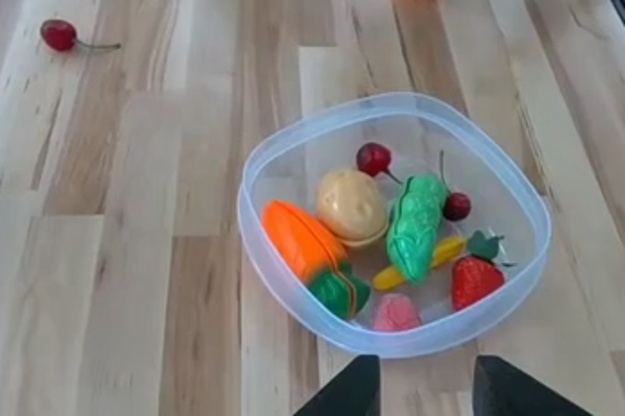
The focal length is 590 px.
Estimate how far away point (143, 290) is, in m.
0.353
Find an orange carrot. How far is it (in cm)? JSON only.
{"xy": [294, 238], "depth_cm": 33.6}
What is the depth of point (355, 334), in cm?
32.7
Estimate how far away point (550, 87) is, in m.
0.512
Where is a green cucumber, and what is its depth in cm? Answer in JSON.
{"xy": [416, 222], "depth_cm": 35.0}
